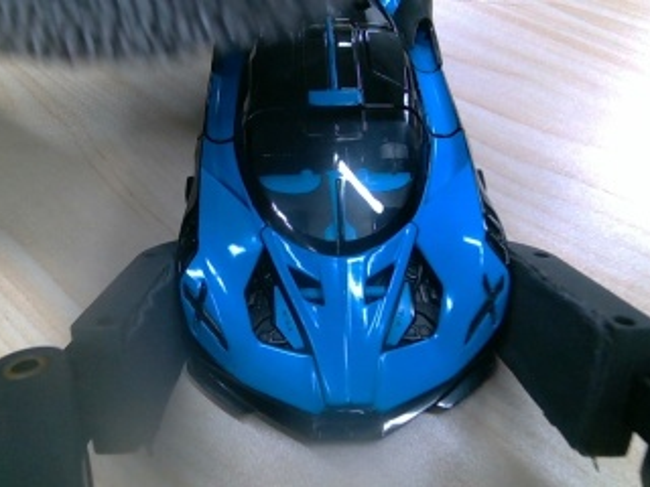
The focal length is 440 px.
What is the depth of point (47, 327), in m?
0.105
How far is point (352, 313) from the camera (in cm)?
7.2
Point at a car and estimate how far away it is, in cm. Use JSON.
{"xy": [344, 279], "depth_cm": 7.4}
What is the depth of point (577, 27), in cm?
16.2
